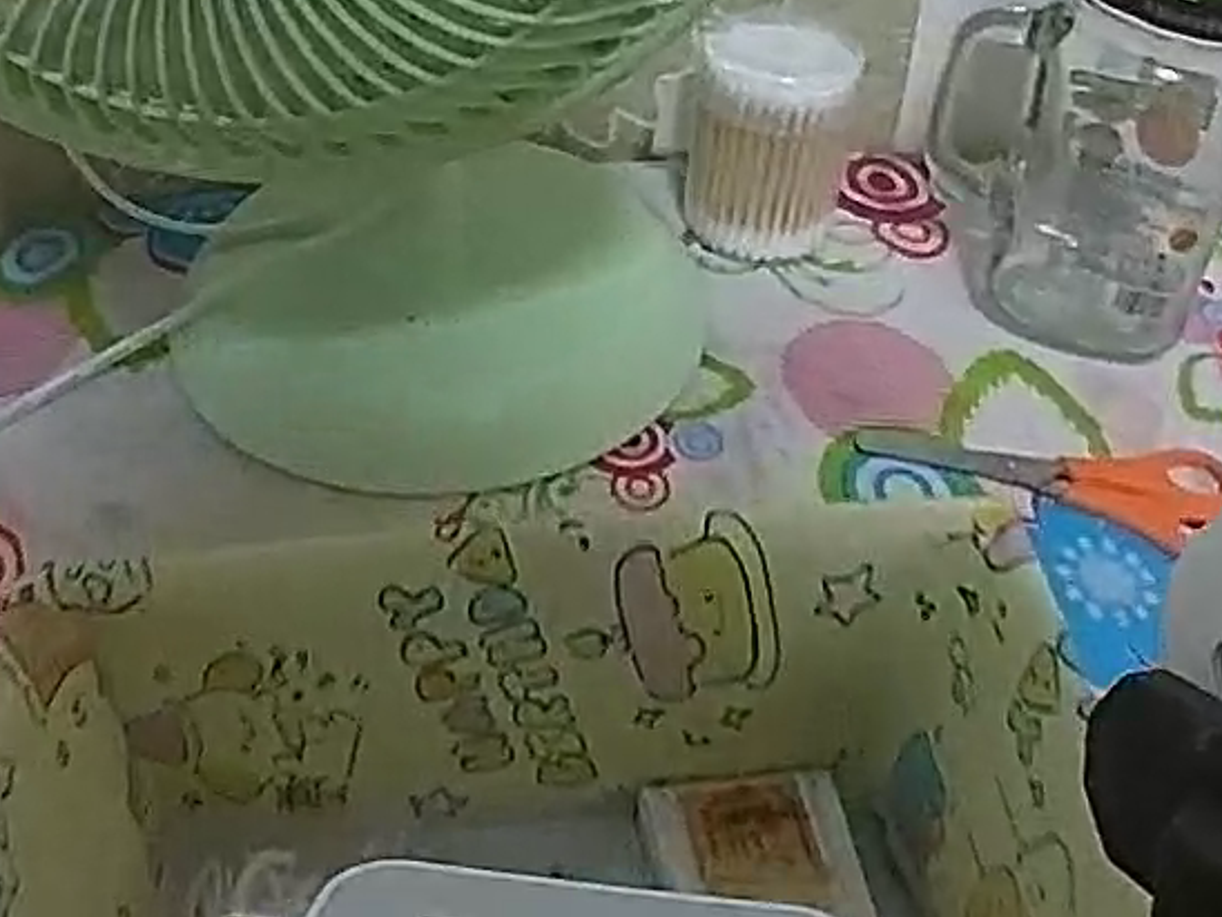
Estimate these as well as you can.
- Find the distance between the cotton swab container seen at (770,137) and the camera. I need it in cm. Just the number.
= 44.4
